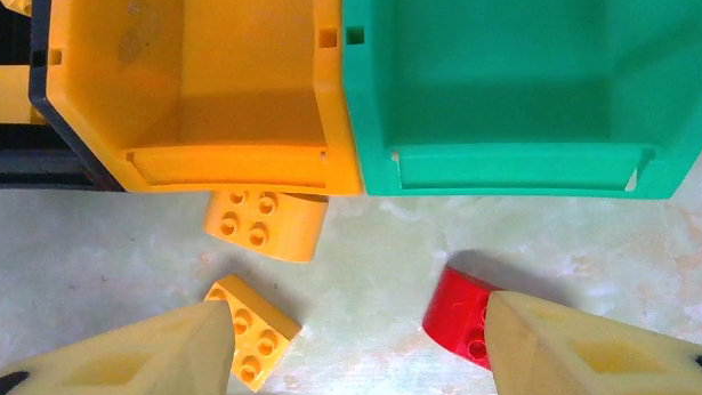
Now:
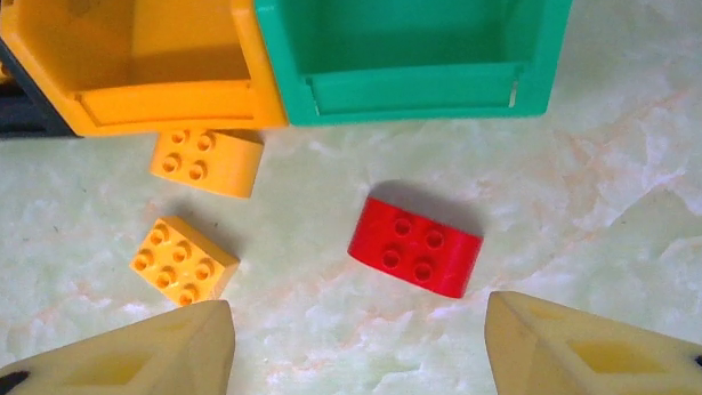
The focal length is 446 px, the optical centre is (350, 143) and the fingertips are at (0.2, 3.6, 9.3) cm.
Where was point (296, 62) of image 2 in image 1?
[383, 136]
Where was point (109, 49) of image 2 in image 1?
[158, 94]
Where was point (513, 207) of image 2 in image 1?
[613, 288]
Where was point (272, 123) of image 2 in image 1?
[346, 192]
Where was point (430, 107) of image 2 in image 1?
[533, 186]
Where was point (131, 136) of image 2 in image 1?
[185, 193]
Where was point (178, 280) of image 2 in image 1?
[238, 351]
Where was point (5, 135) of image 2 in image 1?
[48, 185]
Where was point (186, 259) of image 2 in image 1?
[247, 330]
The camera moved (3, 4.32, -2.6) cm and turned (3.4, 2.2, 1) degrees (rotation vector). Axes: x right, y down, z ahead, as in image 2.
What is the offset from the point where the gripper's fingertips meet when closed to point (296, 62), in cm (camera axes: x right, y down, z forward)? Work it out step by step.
In image 1: (383, 136)
Lens distortion: small
With the camera's turn undone = (383, 136) rotated by (-3.4, -2.2, -1) degrees = (366, 162)
Parallax in y = 162 − 62 = 100 px
Pixels from centre = 162 − 143 = 19 px
Depth = (focal length × move down − pixels from centre × move ahead) ÷ parallax = (446 × 4.32 − 19 × (-2.6)) ÷ 100 = (1926.72 − (-49.4)) ÷ 100 = 1976.12 ÷ 100 = 19.8 cm
Right of the camera = (x − centre x) × depth ÷ focal length = (296 − 350) × 19.8 ÷ 446 = -2.4 cm
Down from the camera = (y − centre y) × depth ÷ focal length = (62 − 143) × 19.8 ÷ 446 = -3.6 cm
Offset = (right, down, depth) − fingertips = (-2.4, -3.6, 19.8) − (0.2, 3.6, 9.3) = (-2.6, -7.2, 10.5) cm
If I closed now, would that point be between the fingertips? no
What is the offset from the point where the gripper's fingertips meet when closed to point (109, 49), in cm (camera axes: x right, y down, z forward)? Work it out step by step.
In image 1: (158, 94)
Lens distortion: small
With the camera's turn undone = (158, 94) rotated by (-3.4, -2.2, -1) degrees = (138, 124)
Parallax in y = 124 − 49 = 75 px
Pixels from centre = 124 − 143 = -19 px
Depth = (focal length × move down − pixels from centre × move ahead) ÷ parallax = (446 × 4.32 − (-19) × (-2.6)) ÷ 75 = (1926.72 − 49.4) ÷ 75 = 1877.32 ÷ 75 = 25.0 cm
Right of the camera = (x − centre x) × depth ÷ focal length = (109 − 350) × 25.0 ÷ 446 = -13.5 cm
Down from the camera = (y − centre y) × depth ÷ focal length = (49 − 143) × 25.0 ÷ 446 = -5.3 cm
Offset = (right, down, depth) − fingertips = (-13.5, -5.3, 25.0) − (0.2, 3.6, 9.3) = (-13.7, -8.9, 15.7) cm
If I closed now, would that point be between the fingertips? no
